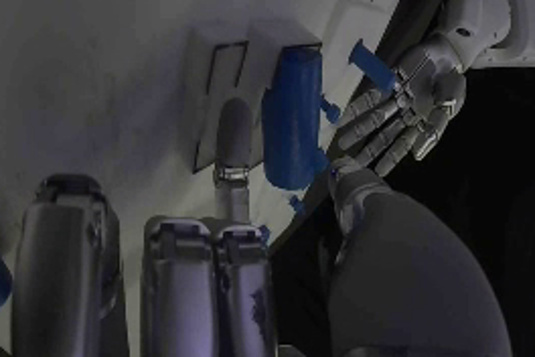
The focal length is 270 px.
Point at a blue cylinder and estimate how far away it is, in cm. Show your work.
Location: (290, 110)
Edges: (261, 116), (318, 119)
Apparent size = sqrt((318 - 261)^2 + (119 - 116)^2) = 57 px
Actual size ≈ 2.9 cm
Distance from the camera = focal length * actual size / apparent size = 270 * 2.9 / 57 = 13.7 cm
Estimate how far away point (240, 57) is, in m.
0.106
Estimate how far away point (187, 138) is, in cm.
12.1
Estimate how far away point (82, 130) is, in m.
0.079
